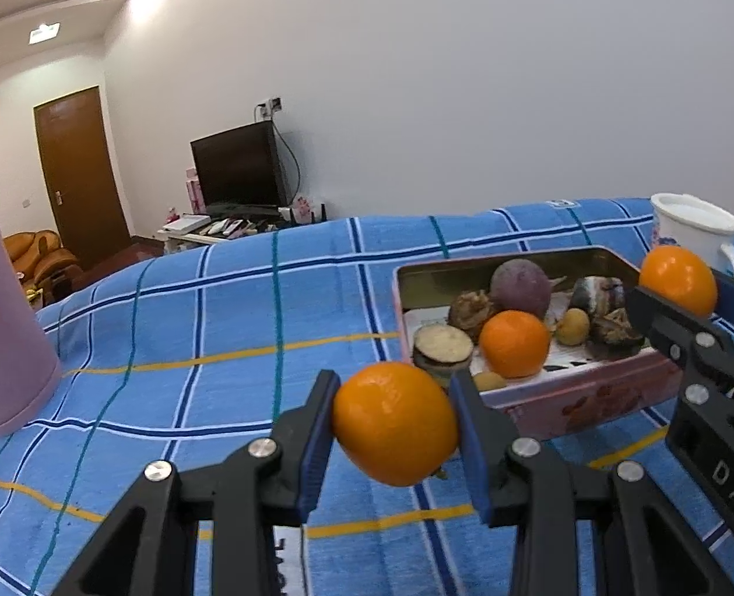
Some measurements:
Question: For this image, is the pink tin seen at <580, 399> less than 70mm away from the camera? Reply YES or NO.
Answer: NO

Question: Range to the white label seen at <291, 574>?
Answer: 123mm

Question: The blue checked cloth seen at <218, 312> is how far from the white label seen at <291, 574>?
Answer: 236mm

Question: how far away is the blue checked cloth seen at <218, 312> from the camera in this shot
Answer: 306mm

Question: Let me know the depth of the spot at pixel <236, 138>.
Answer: 1642mm

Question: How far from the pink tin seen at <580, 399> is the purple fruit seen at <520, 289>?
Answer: 104mm

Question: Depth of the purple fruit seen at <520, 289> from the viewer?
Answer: 243mm

